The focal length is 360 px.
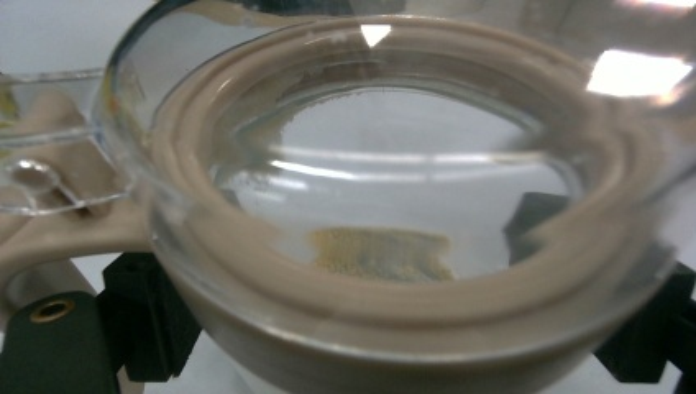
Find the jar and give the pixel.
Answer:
(394, 214)

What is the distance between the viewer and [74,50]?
1.012 feet
